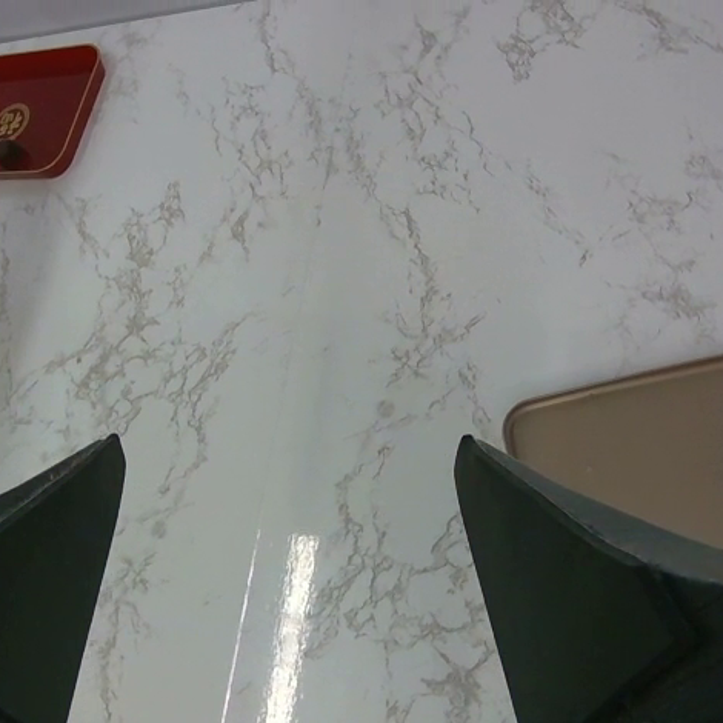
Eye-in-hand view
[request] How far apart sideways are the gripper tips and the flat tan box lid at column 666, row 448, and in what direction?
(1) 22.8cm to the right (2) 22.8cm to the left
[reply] 1
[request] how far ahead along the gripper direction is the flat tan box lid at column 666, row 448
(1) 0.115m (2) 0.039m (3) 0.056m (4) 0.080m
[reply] 1
